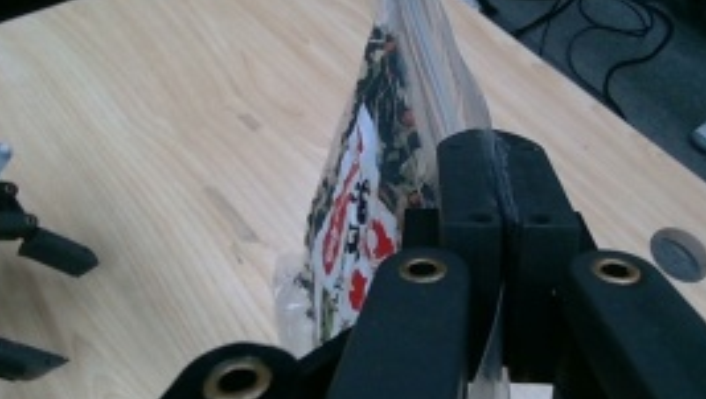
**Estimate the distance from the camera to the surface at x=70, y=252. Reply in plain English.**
Approximately 38.2 centimeters.

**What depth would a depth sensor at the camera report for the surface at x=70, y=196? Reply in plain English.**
Roughly 45.3 centimeters from the viewpoint.

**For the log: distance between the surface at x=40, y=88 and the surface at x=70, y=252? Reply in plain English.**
Straight line: 19.8 centimeters.

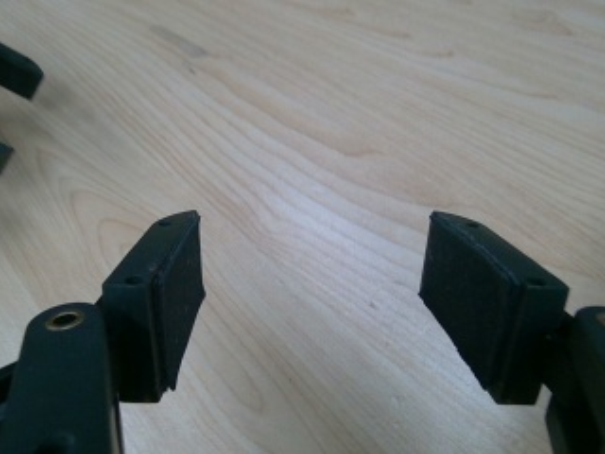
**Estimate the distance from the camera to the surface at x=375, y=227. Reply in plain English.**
Approximately 19.6 centimeters.

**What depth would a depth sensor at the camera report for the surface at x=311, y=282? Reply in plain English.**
Roughly 18.2 centimeters from the viewpoint.

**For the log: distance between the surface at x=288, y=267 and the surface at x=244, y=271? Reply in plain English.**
Straight line: 2.0 centimeters.

